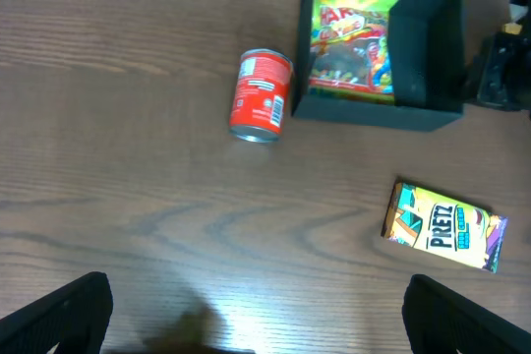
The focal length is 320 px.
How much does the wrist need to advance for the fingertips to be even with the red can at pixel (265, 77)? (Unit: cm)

33.5

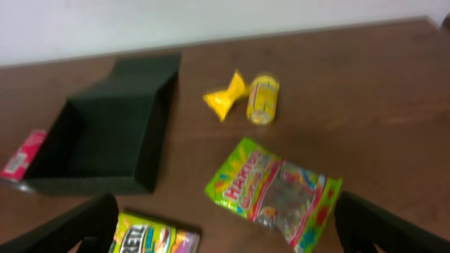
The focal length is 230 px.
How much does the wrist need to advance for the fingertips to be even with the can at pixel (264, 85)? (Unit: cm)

37.4

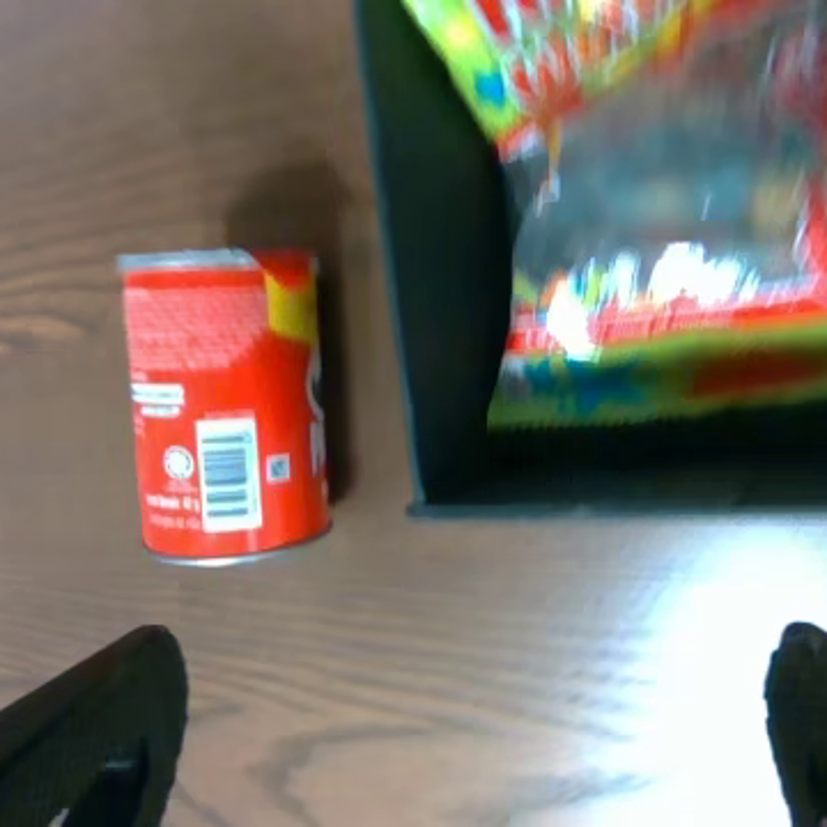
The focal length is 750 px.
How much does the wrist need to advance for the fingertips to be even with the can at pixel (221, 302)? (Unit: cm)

15.2

